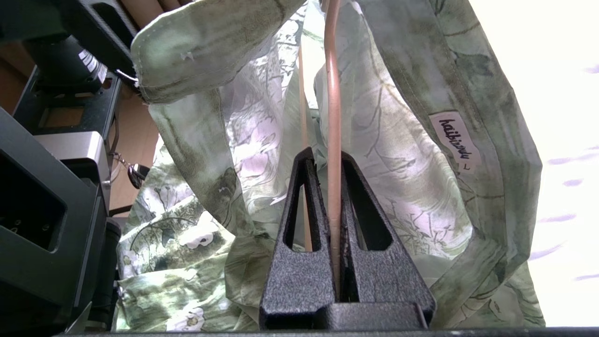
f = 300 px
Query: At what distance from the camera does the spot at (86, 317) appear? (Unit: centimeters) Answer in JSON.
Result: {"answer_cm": 39.4}
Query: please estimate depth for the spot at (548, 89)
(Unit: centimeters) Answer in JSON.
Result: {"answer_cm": 39.8}
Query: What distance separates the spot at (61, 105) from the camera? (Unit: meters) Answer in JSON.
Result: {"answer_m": 0.527}
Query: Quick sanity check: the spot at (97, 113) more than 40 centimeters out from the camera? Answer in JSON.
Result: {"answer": true}
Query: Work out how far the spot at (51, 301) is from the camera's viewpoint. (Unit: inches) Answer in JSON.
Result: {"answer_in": 13.1}
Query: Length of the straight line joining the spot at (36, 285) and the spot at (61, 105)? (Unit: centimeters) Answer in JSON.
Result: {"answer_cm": 35.0}
